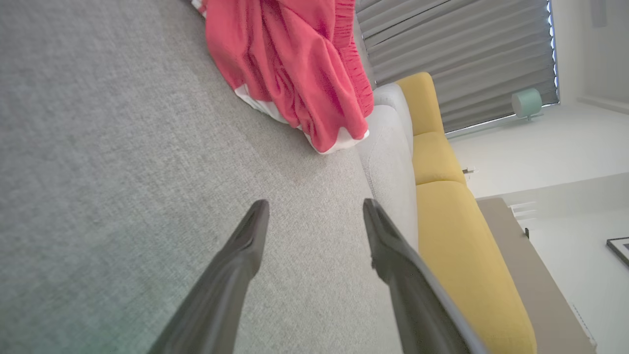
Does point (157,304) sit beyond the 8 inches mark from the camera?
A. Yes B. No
B
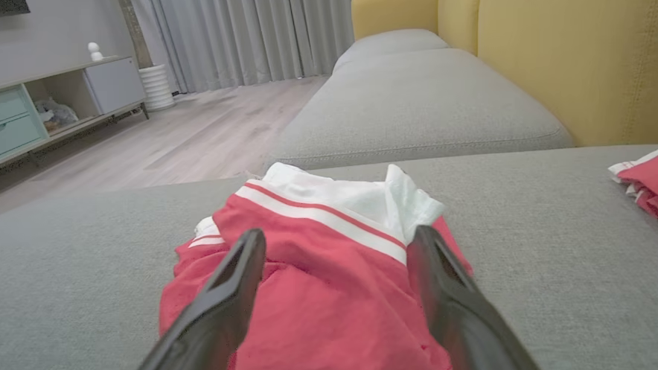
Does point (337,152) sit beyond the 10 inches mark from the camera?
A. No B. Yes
B
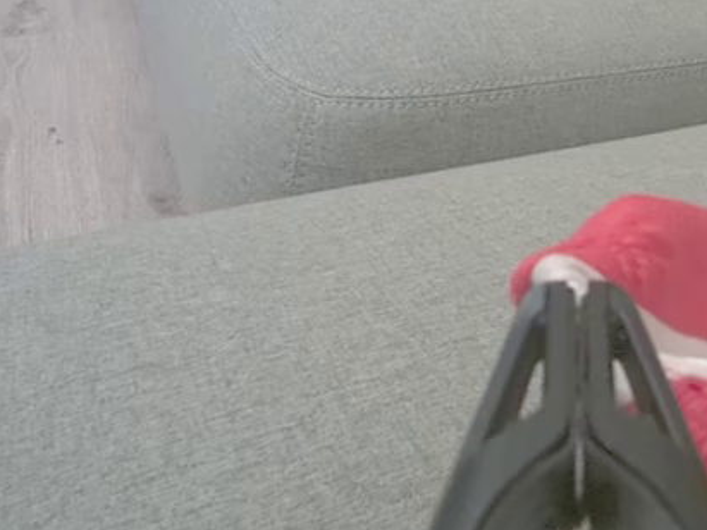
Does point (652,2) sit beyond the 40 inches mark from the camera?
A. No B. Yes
A
